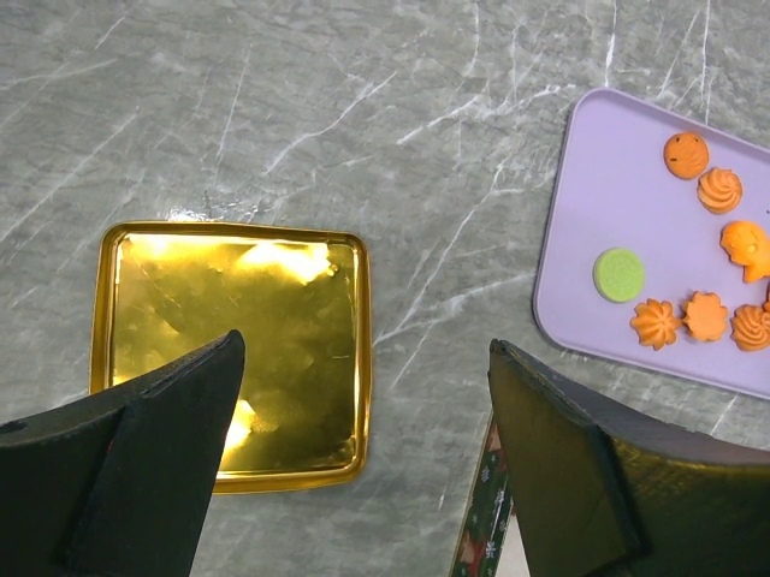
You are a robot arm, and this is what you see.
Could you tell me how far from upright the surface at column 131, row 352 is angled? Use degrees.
88

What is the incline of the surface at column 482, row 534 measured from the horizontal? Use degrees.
88

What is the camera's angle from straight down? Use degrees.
13

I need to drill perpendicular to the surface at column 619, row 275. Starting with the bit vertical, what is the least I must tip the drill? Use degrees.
2

